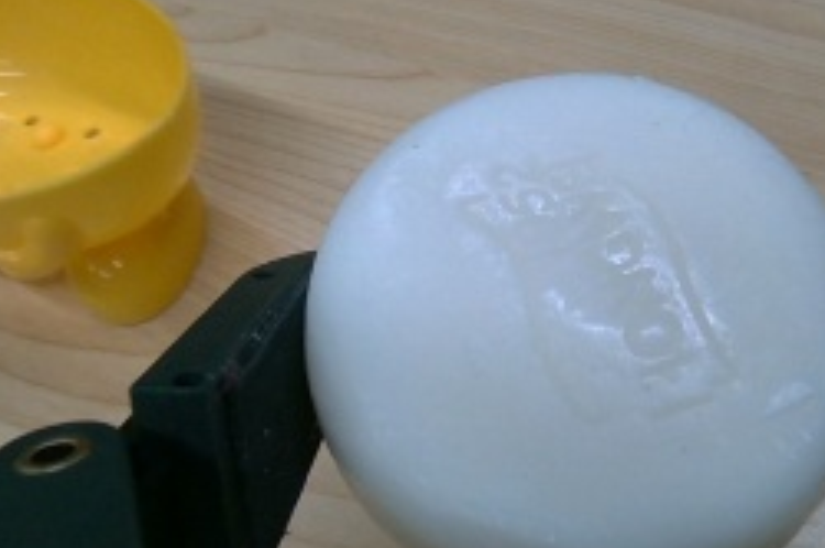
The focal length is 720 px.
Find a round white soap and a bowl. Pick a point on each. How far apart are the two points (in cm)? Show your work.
Round white soap: at (589, 318), depth ≈ 6.6 cm
Bowl: at (8, 100), depth ≈ 19.3 cm
Gap in the image plane ≈ 15.3 cm
Depth gap = 19.3 − 6.6 = 12.7 cm
Total distance = √(gap in the image plane² + depth gap²) = √(15.3² + 12.7²) = 19.9 cm
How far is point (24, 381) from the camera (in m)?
0.17
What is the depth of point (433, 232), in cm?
7.1
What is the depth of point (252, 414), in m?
0.07
